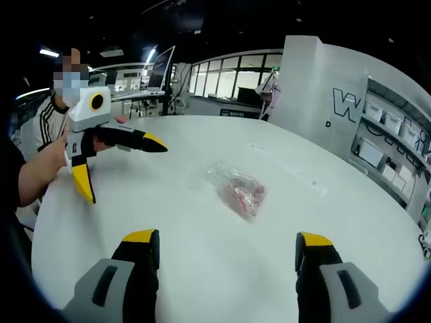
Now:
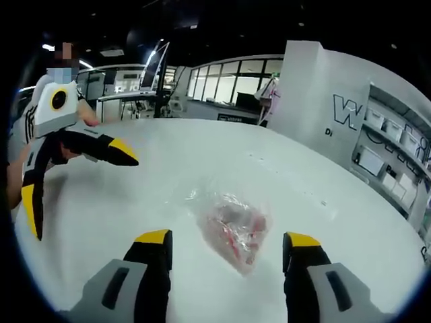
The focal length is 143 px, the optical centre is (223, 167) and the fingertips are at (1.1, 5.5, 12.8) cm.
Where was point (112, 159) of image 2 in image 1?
[144, 148]
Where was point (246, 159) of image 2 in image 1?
[248, 149]
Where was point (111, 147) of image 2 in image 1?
[145, 138]
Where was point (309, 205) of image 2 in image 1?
[308, 192]
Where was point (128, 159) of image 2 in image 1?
[159, 147]
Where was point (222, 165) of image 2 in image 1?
[230, 153]
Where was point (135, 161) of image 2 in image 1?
[165, 148]
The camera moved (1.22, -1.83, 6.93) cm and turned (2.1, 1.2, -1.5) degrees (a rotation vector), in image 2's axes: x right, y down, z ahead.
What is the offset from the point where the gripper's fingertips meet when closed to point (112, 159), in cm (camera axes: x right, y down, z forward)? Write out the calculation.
Same point in image 1: (144, 148)
Lens distortion: too large to triangulate
Estimated depth ~ 14.3 cm
Right of the camera ~ -14.4 cm
Down from the camera ~ -1.1 cm
Offset = (right, down, depth) - fingertips = (-14.4, -1.1, 14.3) - (1.1, 5.5, 12.8) = (-15.5, -6.6, 1.5) cm
Between the fingers? no
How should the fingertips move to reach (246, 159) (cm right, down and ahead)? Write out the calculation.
Same point in image 1: (248, 149)
Lens distortion: small
Corrected for the turn = (248, 149) rotated by (-2.1, -1.2, 1.5) degrees = (245, 155)
Shift in y = 155 - 159 = -4 px, too small to triangulate
Estimated depth ~ 37.6 cm
Right of the camera = (x - centre x) * depth / focal length = (246 - 223) * 37.6 / 143 = 6.0 cm
Down from the camera = (y - centre y) * depth / focal length = (159 - 167) * 37.6 / 143 = -2.1 cm
Offset = (right, down, depth) - fingertips = (6.0, -2.1, 37.6) - (1.1, 5.5, 12.8) = (4.9, -7.6, 24.8) cm
Between the fingers? no
